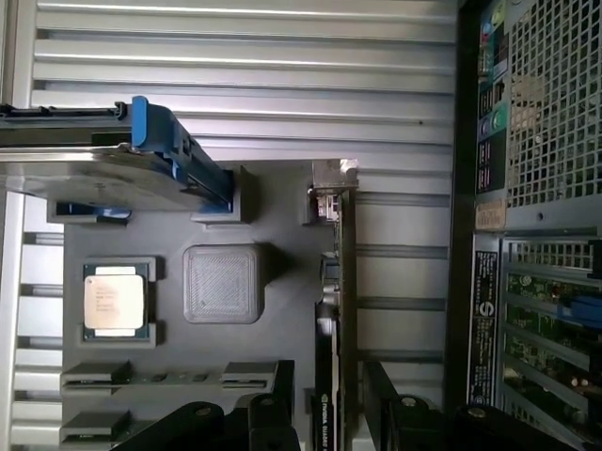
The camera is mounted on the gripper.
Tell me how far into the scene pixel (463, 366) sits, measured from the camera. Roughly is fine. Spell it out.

two hundred fifty-nine millimetres

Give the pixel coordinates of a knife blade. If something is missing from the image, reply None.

None

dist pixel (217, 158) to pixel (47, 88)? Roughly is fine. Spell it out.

one hundred forty-eight millimetres

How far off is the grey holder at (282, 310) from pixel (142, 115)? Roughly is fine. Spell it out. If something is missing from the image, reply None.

one hundred eighty-eight millimetres

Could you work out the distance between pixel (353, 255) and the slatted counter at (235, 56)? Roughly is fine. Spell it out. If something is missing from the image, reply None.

one hundred seventy-nine millimetres

